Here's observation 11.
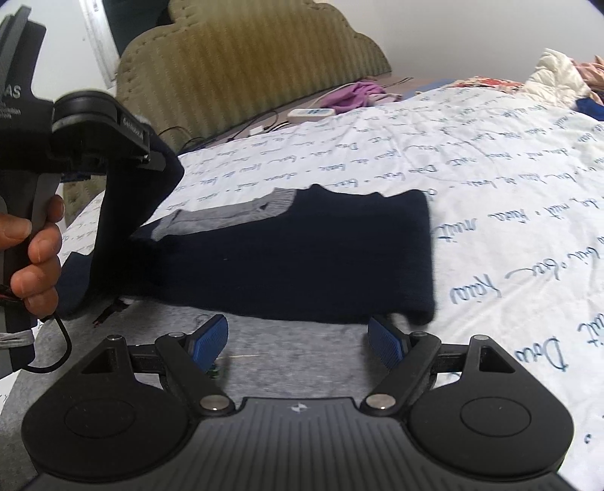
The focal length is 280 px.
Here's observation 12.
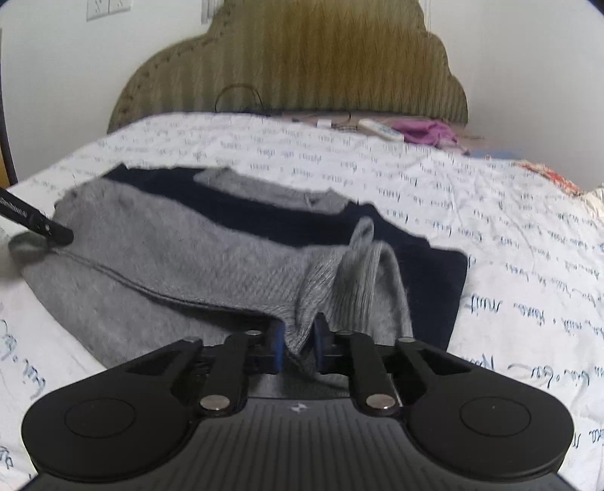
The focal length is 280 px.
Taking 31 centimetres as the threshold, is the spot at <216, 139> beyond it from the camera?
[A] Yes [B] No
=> [A] Yes
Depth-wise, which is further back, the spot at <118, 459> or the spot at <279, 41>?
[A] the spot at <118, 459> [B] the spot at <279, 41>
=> [B] the spot at <279, 41>
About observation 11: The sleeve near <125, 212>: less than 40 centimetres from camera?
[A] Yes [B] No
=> [A] Yes
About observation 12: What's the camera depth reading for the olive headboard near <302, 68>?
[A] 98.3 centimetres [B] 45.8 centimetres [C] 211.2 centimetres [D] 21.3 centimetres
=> [A] 98.3 centimetres
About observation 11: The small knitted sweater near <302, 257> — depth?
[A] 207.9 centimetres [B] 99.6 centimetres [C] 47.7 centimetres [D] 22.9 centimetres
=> [D] 22.9 centimetres
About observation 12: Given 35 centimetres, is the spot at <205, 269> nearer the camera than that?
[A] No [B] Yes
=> [B] Yes
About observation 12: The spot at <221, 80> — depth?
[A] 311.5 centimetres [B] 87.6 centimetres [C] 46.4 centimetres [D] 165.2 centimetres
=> [B] 87.6 centimetres
